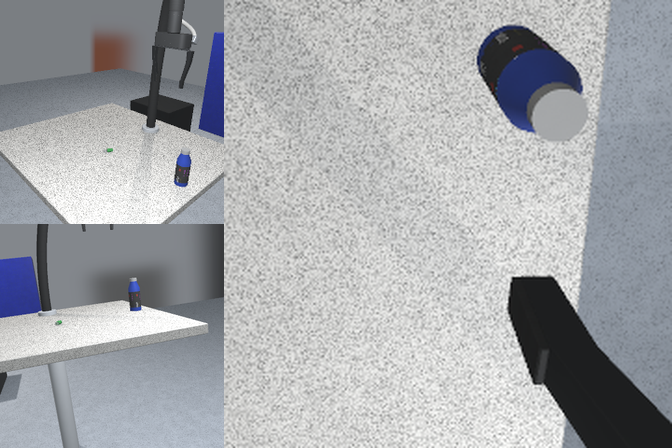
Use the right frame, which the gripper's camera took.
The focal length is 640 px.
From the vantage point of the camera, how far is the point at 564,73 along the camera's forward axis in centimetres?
37.1

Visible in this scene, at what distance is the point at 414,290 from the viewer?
557 millimetres

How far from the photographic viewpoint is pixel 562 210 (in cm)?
53.6

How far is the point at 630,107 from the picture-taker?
52.68 inches
